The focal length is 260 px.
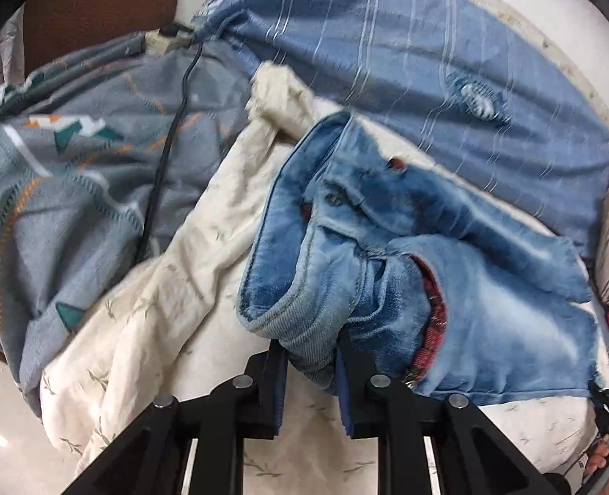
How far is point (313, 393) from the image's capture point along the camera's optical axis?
0.156 meters

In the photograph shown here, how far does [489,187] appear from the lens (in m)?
0.403

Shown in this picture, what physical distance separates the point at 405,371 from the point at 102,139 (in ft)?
0.904

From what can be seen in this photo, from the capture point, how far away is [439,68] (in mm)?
352

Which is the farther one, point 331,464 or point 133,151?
point 133,151

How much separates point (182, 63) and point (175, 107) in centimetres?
13.7

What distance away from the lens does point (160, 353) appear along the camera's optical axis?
0.415 feet

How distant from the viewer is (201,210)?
217 millimetres

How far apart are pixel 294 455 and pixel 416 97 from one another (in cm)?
48.9

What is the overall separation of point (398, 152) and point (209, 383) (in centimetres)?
42.7

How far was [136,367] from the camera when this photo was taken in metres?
0.103

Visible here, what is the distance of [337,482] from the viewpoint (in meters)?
0.117

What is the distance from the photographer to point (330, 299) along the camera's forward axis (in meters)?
0.108

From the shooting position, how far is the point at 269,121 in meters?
0.305

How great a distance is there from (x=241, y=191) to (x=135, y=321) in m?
0.168

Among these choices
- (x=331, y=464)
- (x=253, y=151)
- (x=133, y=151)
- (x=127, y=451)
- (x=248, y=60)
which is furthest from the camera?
(x=248, y=60)

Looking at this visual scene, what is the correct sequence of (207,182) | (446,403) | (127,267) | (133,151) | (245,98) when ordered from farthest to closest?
(245,98) > (207,182) > (133,151) > (127,267) > (446,403)

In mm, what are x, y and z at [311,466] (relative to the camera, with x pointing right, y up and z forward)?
(4, -137, 120)

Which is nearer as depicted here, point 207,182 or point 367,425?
point 367,425

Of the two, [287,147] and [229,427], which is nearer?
[229,427]

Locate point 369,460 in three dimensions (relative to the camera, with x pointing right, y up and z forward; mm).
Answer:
(45, -146, 130)

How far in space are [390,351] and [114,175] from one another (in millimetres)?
216

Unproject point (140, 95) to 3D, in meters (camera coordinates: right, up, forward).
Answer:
(-0.174, 0.167, 0.202)
